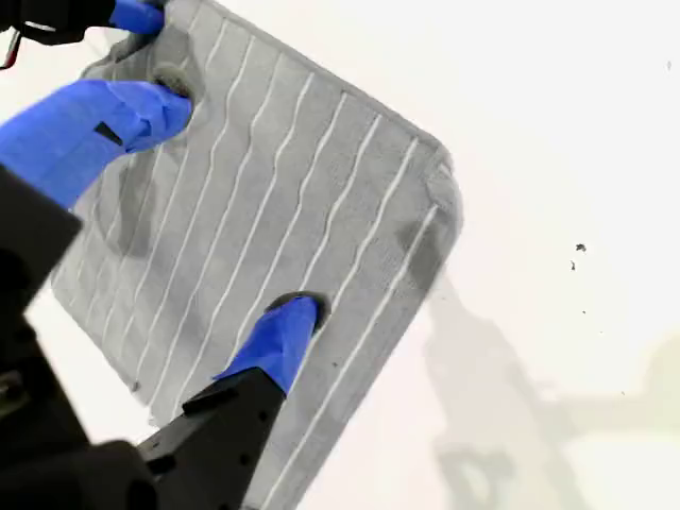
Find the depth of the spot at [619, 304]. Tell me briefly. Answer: About 198 mm.
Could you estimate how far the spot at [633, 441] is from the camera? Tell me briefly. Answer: 201 mm from the camera.
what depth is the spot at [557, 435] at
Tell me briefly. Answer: I'd estimate 217 mm.
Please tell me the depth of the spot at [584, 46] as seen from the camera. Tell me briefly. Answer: 191 mm or so.
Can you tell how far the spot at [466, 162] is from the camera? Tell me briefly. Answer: Close to 225 mm.
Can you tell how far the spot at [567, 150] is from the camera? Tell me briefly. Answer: Estimated at 202 mm.
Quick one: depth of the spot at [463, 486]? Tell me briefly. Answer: Roughly 244 mm.
